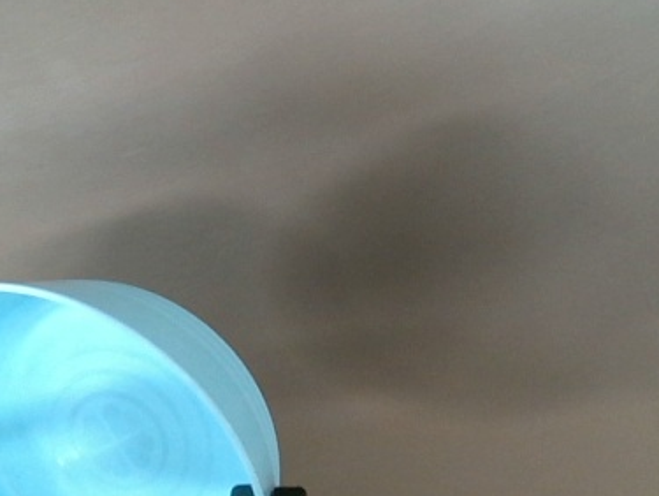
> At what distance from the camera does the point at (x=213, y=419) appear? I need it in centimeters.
Around 19.2 cm.
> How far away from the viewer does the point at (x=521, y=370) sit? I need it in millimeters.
Looks like 264 mm.
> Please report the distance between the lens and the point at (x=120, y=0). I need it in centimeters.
About 24.9 cm from the camera.
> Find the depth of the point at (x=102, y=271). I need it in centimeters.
I'd say 28.9 cm.
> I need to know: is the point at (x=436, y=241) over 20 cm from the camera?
Yep
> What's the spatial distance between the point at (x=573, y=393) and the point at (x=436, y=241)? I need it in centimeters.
8.0 cm or so.
